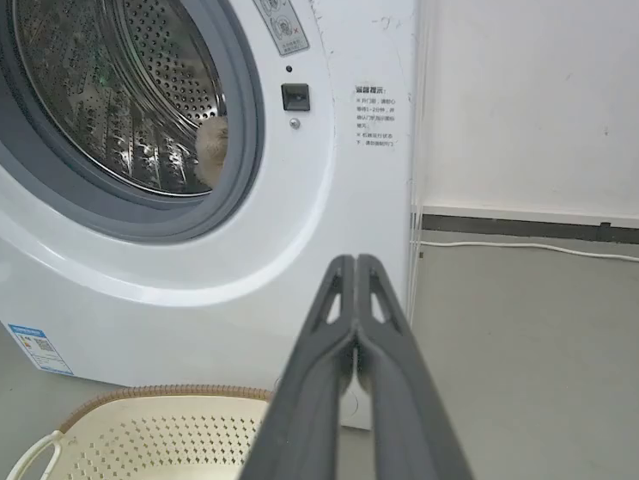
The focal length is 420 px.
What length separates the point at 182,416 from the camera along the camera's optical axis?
537 mm

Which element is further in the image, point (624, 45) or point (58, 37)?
point (624, 45)

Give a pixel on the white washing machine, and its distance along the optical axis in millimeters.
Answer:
[348, 195], 365 millimeters

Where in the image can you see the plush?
(212, 152)

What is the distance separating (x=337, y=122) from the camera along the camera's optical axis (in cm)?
33.0

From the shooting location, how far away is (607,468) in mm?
525

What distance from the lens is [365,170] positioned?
0.347m

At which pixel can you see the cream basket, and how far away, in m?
(142,462), 0.572 m

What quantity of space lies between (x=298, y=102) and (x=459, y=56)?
54.3 centimetres

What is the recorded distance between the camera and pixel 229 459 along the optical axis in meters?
0.570

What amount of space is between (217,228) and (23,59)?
310mm

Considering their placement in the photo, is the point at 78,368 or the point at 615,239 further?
the point at 615,239

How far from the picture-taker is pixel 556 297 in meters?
0.778

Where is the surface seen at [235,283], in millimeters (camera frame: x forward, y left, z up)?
(489, 96, -50)

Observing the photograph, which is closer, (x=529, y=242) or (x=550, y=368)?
(x=550, y=368)

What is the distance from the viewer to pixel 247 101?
36.0cm

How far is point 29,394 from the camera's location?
2.372ft

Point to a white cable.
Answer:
(588, 254)

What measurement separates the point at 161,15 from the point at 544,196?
0.808 meters

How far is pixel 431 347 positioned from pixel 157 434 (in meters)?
0.444

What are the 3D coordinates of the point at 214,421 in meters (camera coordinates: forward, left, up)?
(0.536, 0.133, -0.230)
